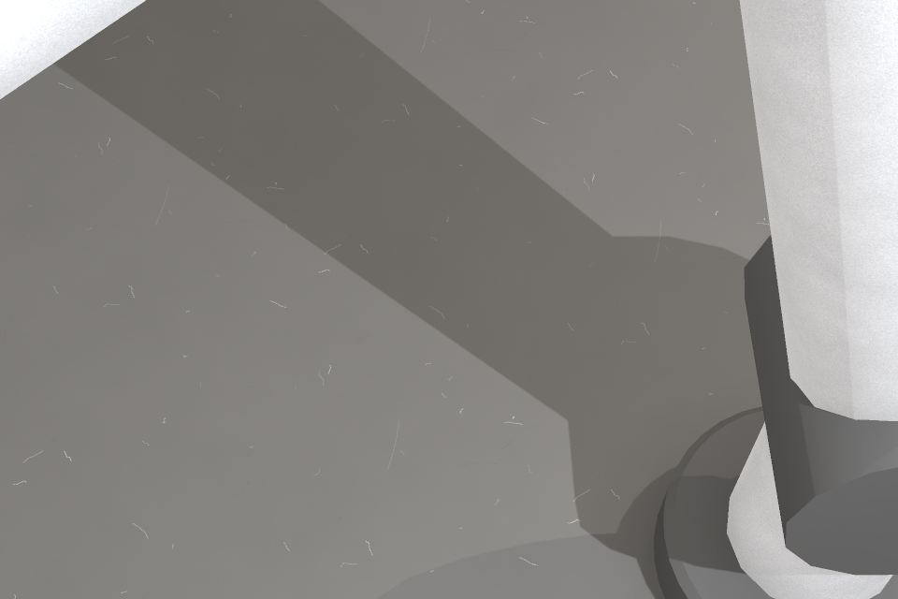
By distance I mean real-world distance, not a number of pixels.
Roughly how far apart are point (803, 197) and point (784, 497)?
0.518ft

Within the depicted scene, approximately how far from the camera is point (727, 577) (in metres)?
0.701

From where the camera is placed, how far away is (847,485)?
55.0 cm

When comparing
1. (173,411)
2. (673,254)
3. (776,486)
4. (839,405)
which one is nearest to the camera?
(839,405)

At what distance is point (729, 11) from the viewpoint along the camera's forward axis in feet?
3.038

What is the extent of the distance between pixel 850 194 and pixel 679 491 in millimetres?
304

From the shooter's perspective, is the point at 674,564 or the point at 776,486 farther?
the point at 674,564

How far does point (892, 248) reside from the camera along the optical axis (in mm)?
458

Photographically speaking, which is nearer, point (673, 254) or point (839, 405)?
point (839, 405)

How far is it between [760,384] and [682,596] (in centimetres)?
12.8

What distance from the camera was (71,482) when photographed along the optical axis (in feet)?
2.451

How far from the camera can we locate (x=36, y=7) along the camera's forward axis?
234 mm

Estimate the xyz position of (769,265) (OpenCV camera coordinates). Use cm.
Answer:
(12.1, -1.3, 61.2)

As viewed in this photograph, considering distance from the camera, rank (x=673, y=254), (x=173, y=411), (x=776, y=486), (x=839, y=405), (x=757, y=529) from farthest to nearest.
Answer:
(x=673, y=254) → (x=173, y=411) → (x=757, y=529) → (x=776, y=486) → (x=839, y=405)

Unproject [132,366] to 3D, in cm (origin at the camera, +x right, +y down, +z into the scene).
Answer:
(-15.3, 3.2, 78.1)

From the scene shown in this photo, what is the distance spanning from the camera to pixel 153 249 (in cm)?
81.8

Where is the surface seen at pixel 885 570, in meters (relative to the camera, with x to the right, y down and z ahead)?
(0.166, 0.103, 0.616)

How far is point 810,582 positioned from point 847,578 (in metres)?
0.016

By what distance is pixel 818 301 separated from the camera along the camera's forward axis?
50.2cm

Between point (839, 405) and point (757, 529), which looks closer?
point (839, 405)

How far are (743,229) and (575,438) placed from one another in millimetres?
155

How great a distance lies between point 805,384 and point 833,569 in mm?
89

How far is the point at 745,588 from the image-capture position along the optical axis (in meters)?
0.699
